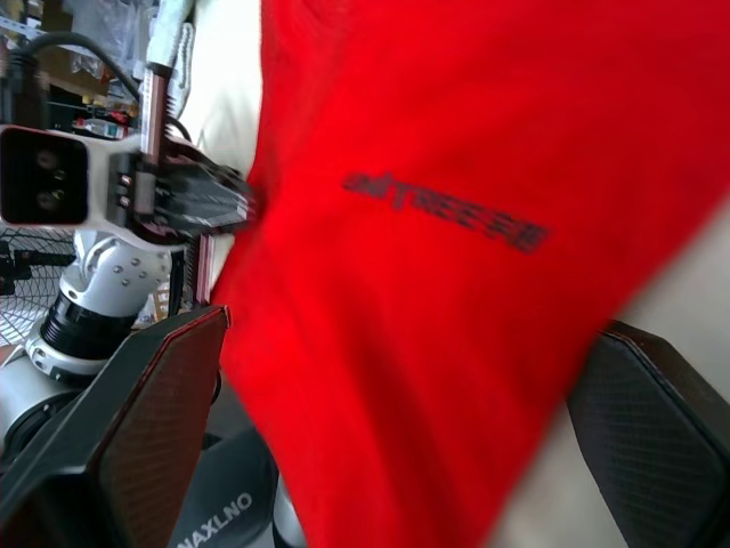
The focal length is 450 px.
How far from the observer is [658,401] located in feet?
0.215

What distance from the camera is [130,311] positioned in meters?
0.323

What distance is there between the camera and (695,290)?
7.9cm

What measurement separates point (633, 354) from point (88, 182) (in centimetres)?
23.5

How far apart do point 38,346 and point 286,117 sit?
27.1 centimetres

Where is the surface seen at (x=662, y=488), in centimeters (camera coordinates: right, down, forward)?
(4.3, 3.2, 6.4)

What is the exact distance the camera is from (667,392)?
0.064m

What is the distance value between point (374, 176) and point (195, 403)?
81mm

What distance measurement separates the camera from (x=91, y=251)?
0.292 m

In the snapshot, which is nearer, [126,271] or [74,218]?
[74,218]

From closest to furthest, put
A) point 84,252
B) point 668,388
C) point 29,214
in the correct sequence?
1. point 668,388
2. point 29,214
3. point 84,252

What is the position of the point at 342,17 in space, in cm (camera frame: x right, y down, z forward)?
(-0.9, -10.0, 17.5)

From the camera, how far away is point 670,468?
6.3 cm

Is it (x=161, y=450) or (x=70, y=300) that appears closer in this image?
(x=161, y=450)

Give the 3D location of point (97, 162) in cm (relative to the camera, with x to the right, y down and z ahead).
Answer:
(-13.1, -5.3, 21.5)

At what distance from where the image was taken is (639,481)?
0.069 meters

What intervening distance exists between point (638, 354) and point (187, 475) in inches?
3.09

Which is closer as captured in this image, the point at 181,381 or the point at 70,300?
the point at 181,381

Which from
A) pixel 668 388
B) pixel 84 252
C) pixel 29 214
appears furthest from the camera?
pixel 84 252

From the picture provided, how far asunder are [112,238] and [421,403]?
26.0cm

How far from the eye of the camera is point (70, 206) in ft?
0.692

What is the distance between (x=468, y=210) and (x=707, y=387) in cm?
5.5

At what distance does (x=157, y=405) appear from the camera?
2.62 inches
